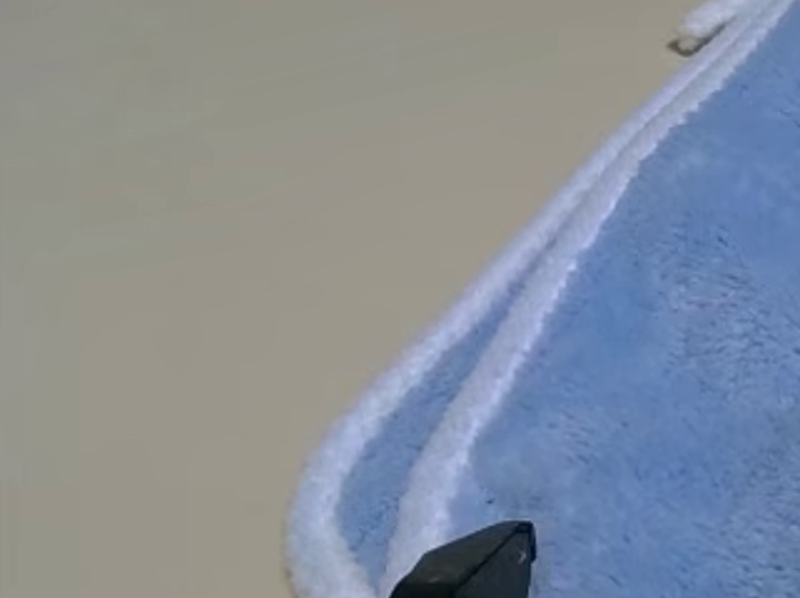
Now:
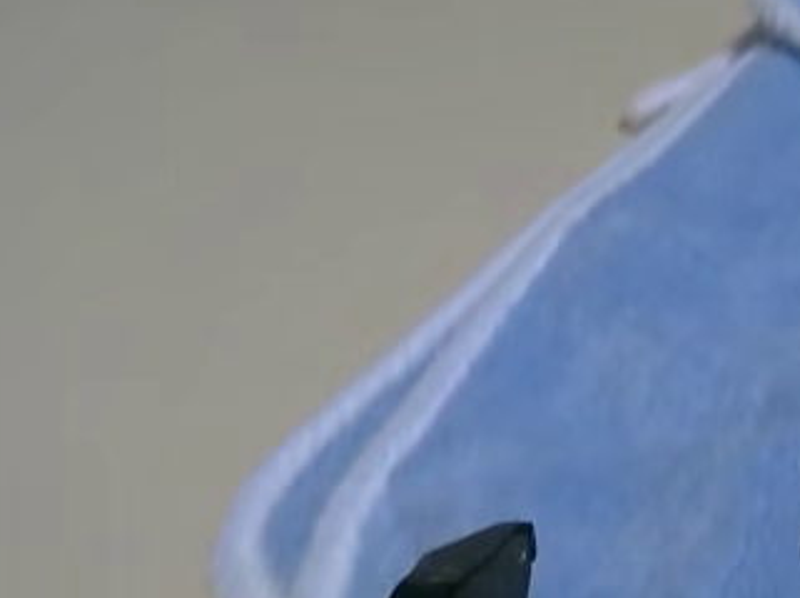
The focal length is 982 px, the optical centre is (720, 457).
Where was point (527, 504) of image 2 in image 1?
[624, 482]
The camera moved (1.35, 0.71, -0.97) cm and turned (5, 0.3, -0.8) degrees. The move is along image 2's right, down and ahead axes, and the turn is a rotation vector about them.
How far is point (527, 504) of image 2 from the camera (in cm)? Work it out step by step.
Match in image 1: (624, 482)
Lens distortion: small
Without the rotation = (624, 482) rotated by (-5, -0.3, 0.8) degrees = (617, 567)
Parallax in x = 617 − 527 = 90 px
Pixels from centre = 617 − 720 = -103 px
Depth = (focal length × move right − pixels from centre × move ahead) / parallax = (982 × 1.35 − (-103) × (-0.97)) / 90 = (1325.7 − 99.91) / 90 = 1225.79 / 90 = 13.6 cm
